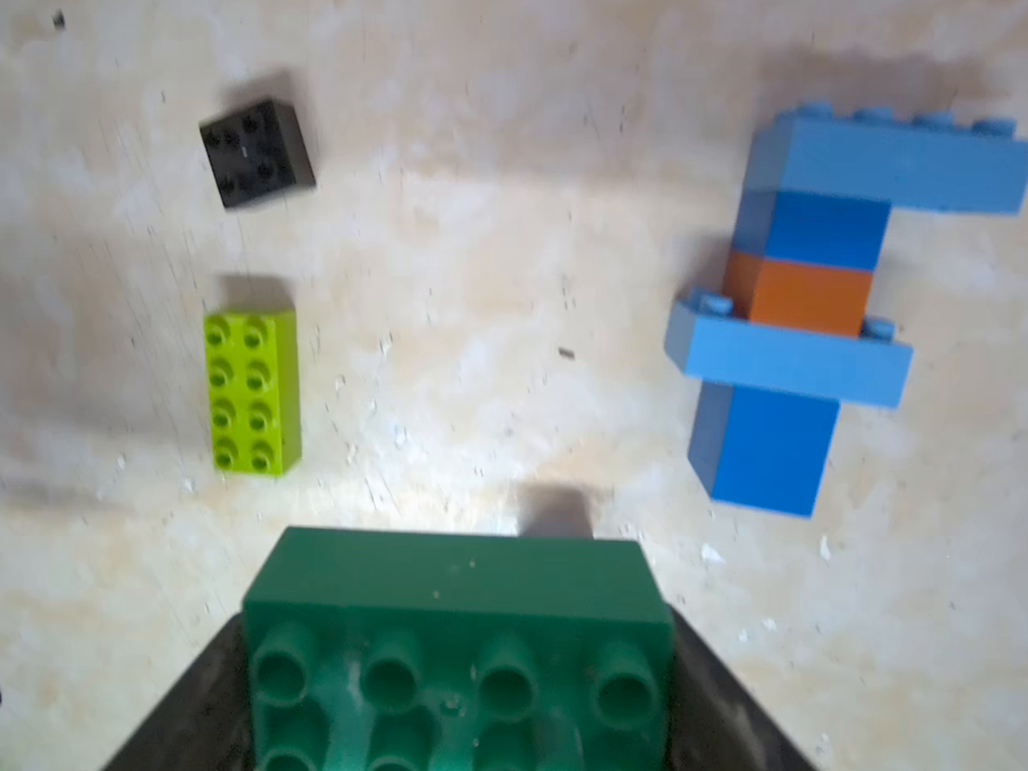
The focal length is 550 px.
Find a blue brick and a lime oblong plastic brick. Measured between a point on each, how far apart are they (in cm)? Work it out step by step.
Blue brick: at (929, 165), depth ≈ 15.6 cm
Lime oblong plastic brick: at (250, 341), depth ≈ 21.8 cm
Offset in the image plane ≈ 22.2 cm
Depth offset = 21.8 − 15.6 = 6.2 cm
Straight-line distance = √(offset in the image plane² + depth offset²) = √(22.2² + 6.2²) = 23.0 cm
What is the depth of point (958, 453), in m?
0.197
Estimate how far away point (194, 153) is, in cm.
23.0
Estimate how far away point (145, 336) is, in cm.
24.9
